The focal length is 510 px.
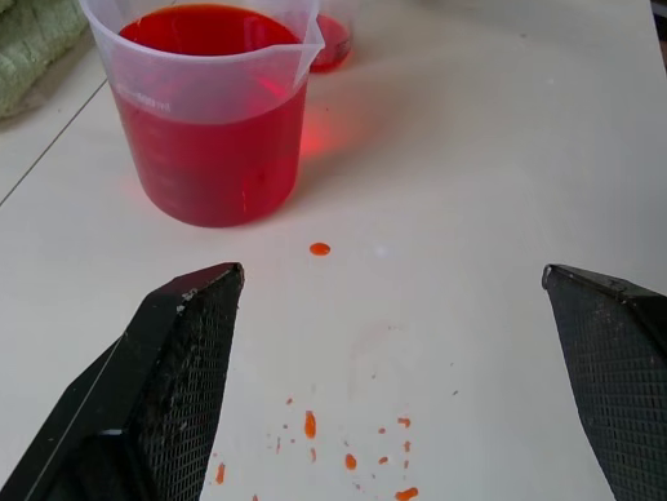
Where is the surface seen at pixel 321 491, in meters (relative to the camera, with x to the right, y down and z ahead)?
(-0.005, 0.096, 0.204)

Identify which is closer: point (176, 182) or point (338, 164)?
point (176, 182)

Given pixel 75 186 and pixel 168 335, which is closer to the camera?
pixel 168 335

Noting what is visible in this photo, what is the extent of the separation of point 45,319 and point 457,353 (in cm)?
19.0

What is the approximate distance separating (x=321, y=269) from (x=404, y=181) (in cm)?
8.0

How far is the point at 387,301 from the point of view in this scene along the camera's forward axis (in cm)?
25.6

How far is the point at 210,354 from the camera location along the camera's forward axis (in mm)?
83

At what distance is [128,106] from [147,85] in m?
0.021

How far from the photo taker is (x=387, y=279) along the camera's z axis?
263 mm

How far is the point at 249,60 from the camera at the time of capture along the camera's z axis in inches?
7.45

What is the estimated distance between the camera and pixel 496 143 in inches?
12.99

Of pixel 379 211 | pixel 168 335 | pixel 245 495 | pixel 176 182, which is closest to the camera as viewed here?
pixel 168 335

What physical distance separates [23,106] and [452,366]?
28.3 centimetres

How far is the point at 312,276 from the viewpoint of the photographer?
259 mm

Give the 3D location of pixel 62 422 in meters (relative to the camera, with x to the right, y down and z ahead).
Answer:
(-0.032, 0.020, 0.060)

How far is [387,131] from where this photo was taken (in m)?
0.324

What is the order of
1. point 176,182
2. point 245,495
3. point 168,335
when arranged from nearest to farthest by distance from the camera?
1. point 168,335
2. point 245,495
3. point 176,182

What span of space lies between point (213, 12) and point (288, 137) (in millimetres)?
77

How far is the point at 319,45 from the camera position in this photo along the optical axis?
199mm

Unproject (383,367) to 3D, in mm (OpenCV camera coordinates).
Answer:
(23, 54, 236)

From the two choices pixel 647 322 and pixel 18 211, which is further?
pixel 18 211

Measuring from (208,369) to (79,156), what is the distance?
0.247 metres

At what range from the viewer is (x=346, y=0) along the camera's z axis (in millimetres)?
319
